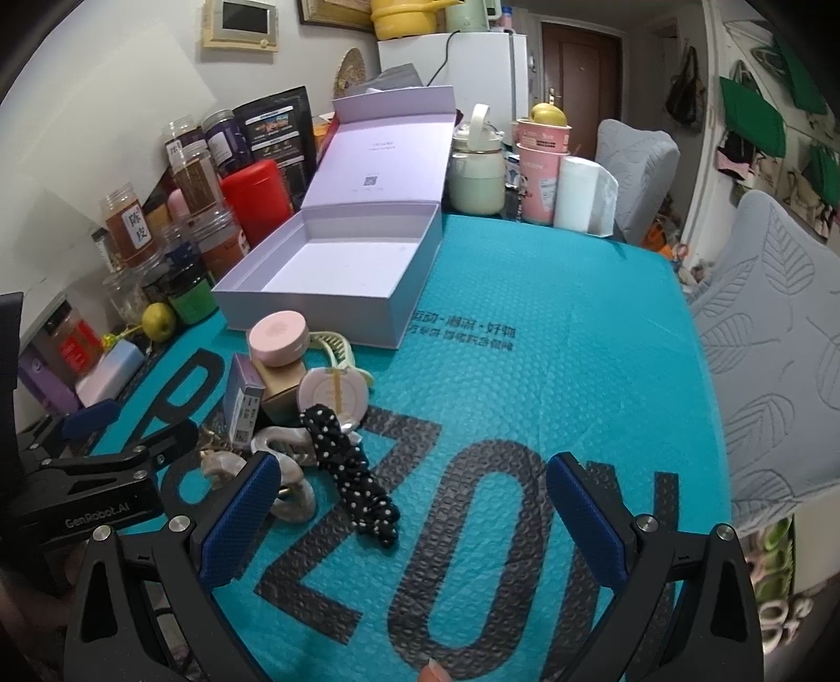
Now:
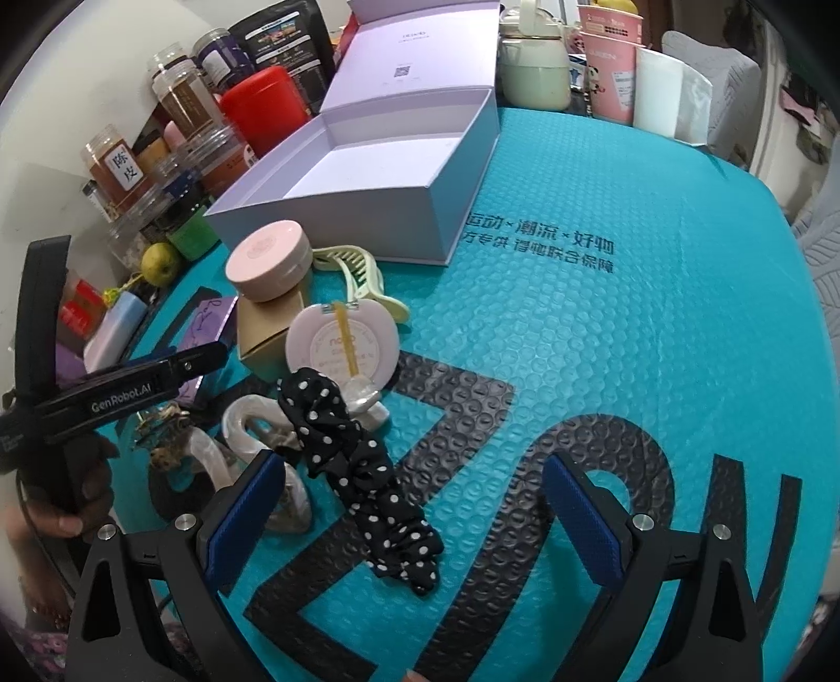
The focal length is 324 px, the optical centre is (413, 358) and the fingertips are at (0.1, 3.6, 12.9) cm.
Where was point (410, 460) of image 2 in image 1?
[376, 470]
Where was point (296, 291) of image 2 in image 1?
[299, 362]
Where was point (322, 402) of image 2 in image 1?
[330, 423]
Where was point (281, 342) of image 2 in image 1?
[291, 394]
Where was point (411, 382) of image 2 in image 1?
[375, 424]
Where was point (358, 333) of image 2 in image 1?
[344, 389]
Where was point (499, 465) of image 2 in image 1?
[433, 471]
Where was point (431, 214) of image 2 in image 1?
[389, 315]
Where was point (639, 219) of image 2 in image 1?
[538, 308]
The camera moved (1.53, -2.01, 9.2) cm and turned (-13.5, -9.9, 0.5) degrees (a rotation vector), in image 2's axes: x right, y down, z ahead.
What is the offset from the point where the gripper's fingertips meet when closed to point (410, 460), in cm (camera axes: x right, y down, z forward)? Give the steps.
Match in image 1: (376, 470)
Lens distortion: too large to triangulate
Depth ≈ 14.4 cm
Right of the camera ≈ -0.1 cm
Down from the camera ≈ 4.7 cm
Offset = (right, down, depth) - fingertips = (-0.1, 4.7, 14.4) - (0.1, 3.6, 12.9) = (-0.2, 1.1, 1.5) cm
Between the fingers? maybe
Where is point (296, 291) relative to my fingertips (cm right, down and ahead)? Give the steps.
Match in image 1: (299, 362)
Lens distortion: small
With the camera's turn undone = (299, 362) rotated by (13.5, 9.9, -0.5) degrees = (357, 287)
Shift in x = 357 - 296 = 61 px
Pixels from centre = 357 - 413 = -56 px
Depth = (focal length * move right - pixels from centre * move ahead) / shift = (324 * 1.53 - (-56) * 9.2) / 61 = (495.72 - (-515.2)) / 61 = 1010.92 / 61 = 16.6 cm
Right of the camera ≈ -6.4 cm
Down from the camera ≈ -3.6 cm
Offset = (right, down, depth) - fingertips = (-6.4, -3.6, 16.6) - (0.1, 3.6, 12.9) = (-6.5, -7.2, 3.7) cm
Between the fingers? no
